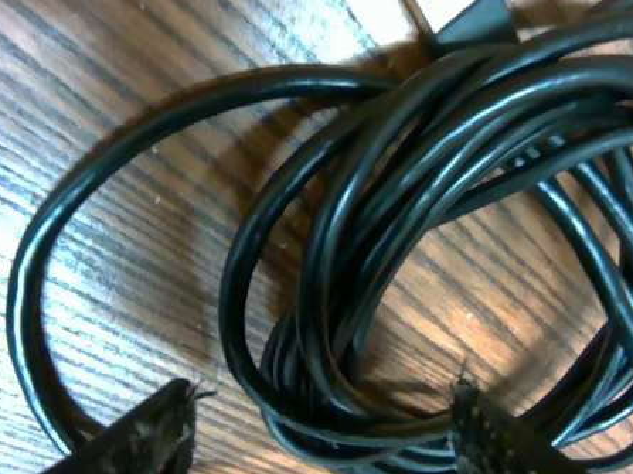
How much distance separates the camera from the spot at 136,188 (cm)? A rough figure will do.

9 cm

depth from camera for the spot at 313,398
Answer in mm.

104 mm

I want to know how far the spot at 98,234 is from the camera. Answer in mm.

87 mm

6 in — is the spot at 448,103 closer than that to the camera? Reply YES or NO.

YES

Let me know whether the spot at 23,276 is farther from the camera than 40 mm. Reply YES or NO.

YES

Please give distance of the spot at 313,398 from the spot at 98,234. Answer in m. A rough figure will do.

0.06 m

